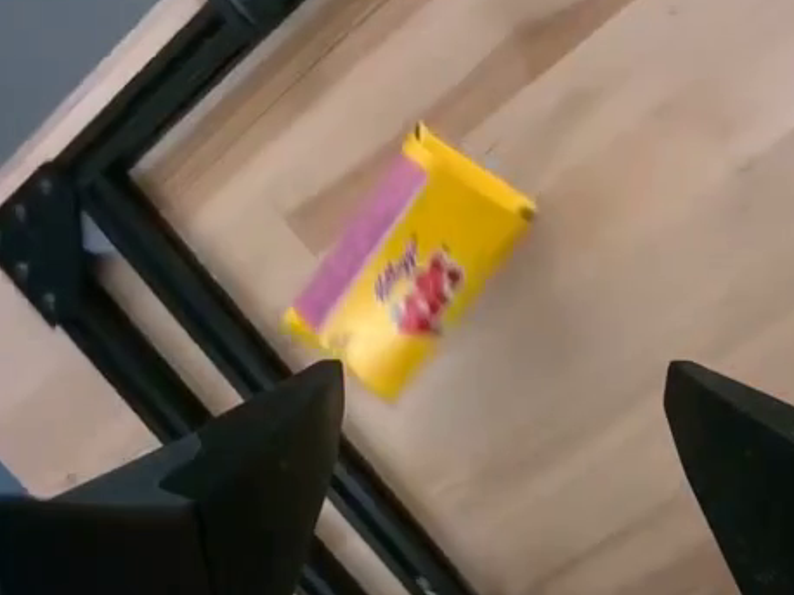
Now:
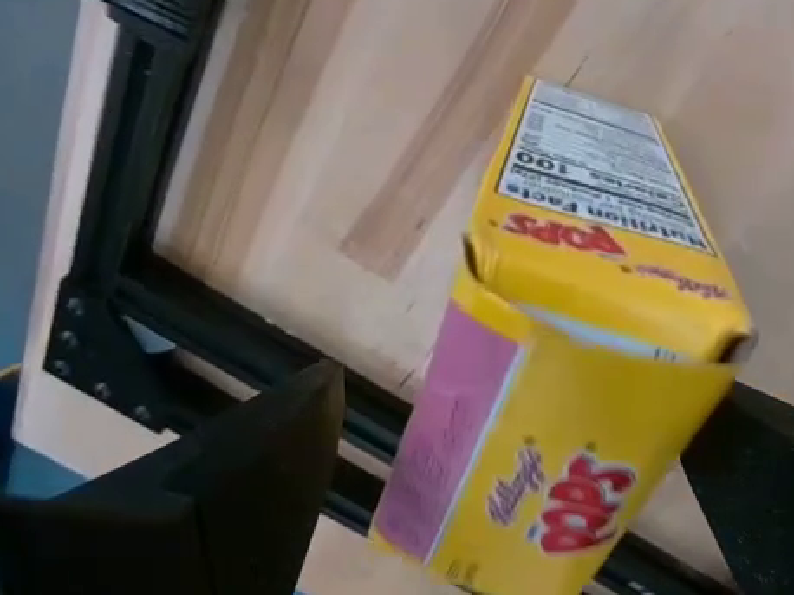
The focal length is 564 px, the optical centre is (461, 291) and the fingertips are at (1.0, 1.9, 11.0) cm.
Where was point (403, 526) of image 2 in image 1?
[319, 300]
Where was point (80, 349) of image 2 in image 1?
[24, 225]
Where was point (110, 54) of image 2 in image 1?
[184, 20]
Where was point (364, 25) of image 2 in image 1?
[371, 68]
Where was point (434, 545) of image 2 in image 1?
[331, 312]
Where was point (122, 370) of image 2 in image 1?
[52, 256]
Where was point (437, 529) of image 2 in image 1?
[337, 300]
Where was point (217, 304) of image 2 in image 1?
[164, 230]
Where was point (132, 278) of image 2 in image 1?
[108, 180]
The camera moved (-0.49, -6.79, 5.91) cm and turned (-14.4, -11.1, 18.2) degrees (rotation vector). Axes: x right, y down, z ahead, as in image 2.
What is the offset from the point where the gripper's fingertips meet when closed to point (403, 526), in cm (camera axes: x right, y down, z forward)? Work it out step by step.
In image 1: (319, 300)
Lens distortion: small
With the camera's turn undone = (319, 300) rotated by (14.4, 11.1, -18.2) degrees = (416, 187)
Shift in y = 187 - 526 = -339 px
Pixels from centre = 187 - 291 = -104 px
Depth = (focal length · move down - pixels from centre · move ahead) / shift = (564 · (-6.79) - (-104) · 5.91) / (-339) = (-3829.56 - (-614.64)) / (-339) = -3214.92 / (-339) = 9.5 cm
Right of the camera = (x - centre x) · depth / focal length = (403 - 461) · 9.5 / 564 = -1.0 cm
Down from the camera = (y - centre y) · depth / focal length = (526 - 291) · 9.5 / 564 = 4.0 cm
From the fingertips = (right, down, depth) - fingertips = (-1.0, 4.0, 9.5) - (1.0, 1.9, 11.0) = (-2.0, 2.1, -1.5) cm
Between the fingers? maybe
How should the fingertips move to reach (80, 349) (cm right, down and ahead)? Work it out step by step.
In image 1: (24, 225)
Lens distortion: small
With the camera's turn undone = (24, 225) rotated by (14.4, 11.1, -18.2) degrees = (147, 208)
Shift in y = 208 - 349 = -141 px
Pixels from centre = 208 - 291 = -83 px
Depth = (focal length · move down - pixels from centre · move ahead) / shift = (564 · (-6.79) - (-83) · 5.91) / (-141) = (-3829.56 - (-490.53)) / (-141) = -3339.03 / (-141) = 23.7 cm
Right of the camera ≈ -16.2 cm
Down from the camera ≈ 2.5 cm
From the fingertips = (right, down, depth) - fingertips = (-16.2, 2.5, 23.7) - (1.0, 1.9, 11.0) = (-17.2, 0.6, 12.7) cm
Between the fingers? no
